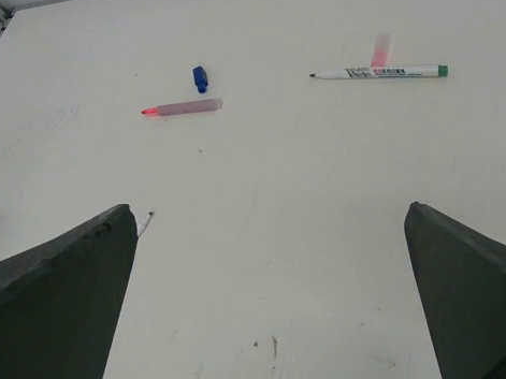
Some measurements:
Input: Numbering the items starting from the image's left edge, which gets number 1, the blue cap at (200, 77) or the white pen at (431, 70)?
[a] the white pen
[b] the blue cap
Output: [b] the blue cap
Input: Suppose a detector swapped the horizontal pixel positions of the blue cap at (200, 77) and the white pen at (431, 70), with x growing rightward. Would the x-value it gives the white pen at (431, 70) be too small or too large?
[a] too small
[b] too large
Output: [a] too small
